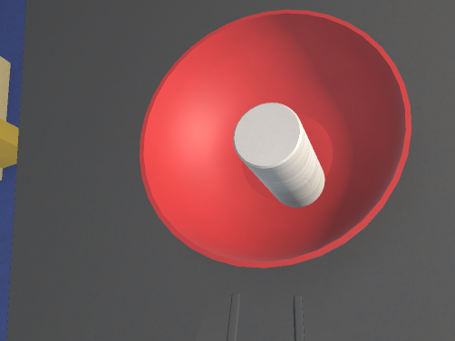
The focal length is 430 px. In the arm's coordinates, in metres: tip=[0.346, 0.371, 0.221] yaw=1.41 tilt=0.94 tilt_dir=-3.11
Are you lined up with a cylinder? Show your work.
Cylinder: pixel (279, 153)
Where the gripper would land if it went straight down: (334, 312)
Offset right in the picture ≈ -0.014 m
Offset up in the picture ≈ 0.072 m
Picture right, in the arm's axes = (cos(yaw), sin(yaw)) = (cos(1.41), sin(1.41)) = (0.160, 0.987)
Picture up, in the arm's axes = (-sin(yaw), cos(yaw)) = (-0.987, 0.160)
Move = offset right · picture right + offset up · picture up = -0.014 · (0.160, 0.987) + 0.072 · (-0.987, 0.160) = (-0.073, -0.002) m
Goal = tip + move = (0.346, 0.371) + (-0.073, -0.002) = (0.273, 0.369) m
Distance to move = √((-0.073)² + (-0.002)²) = 0.073 m
Lined up (within 0.02 m)? 0.073 ≥ 0.02, so no
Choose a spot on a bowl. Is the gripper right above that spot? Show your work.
Bowl: pixel (331, 109)
Where the gripper would land if it went straight down: (334, 312)
Offset right in the picture ≈ 0.004 m
Offset up in the picture ≈ 0.136 m
Picture right, in the arm's axes = (cos(yaw), sin(yaw)) = (cos(1.41), sin(1.41)) = (0.160, 0.987)
Picture up, in the arm's axes = (-sin(yaw), cos(yaw)) = (-0.987, 0.160)
Move = offset right · picture right + offset up · picture up = 0.004 · (0.160, 0.987) + 0.136 · (-0.987, 0.160) = (-0.134, 0.026) m
Goal = tip + move = (0.346, 0.371) + (-0.134, 0.026) = (0.212, 0.397) m
Distance to move = √((-0.134)² + 0.026²) = 0.136 m
Lined up (within 0.02 m)? 0.136 ≥ 0.02, so no
